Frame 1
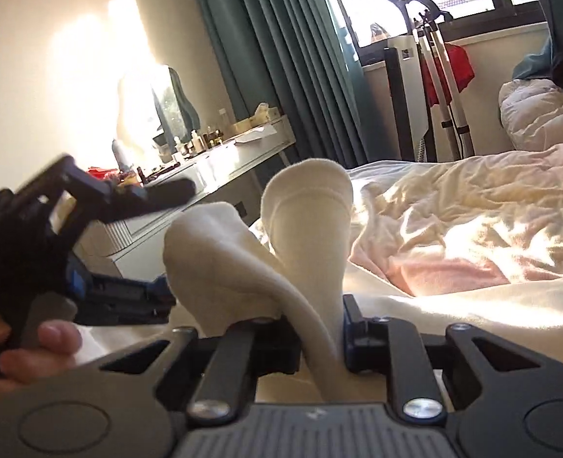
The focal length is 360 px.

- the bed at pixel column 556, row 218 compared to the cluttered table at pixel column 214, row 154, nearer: bed
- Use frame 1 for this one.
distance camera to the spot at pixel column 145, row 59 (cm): 175
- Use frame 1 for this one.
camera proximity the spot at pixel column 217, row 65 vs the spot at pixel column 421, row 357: spot at pixel column 421, row 357
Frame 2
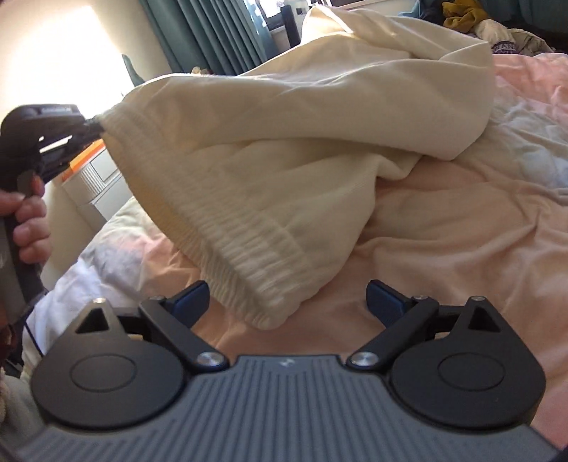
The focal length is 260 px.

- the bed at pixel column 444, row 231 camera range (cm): 18
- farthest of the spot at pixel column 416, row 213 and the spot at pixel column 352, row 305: spot at pixel column 416, row 213
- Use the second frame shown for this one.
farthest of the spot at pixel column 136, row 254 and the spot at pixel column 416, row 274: spot at pixel column 136, row 254
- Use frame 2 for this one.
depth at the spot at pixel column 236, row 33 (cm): 144
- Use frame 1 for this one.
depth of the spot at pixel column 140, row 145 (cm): 170
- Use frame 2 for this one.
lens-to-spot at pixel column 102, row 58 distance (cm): 122
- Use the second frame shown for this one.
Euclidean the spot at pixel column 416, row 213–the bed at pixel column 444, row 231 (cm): 3
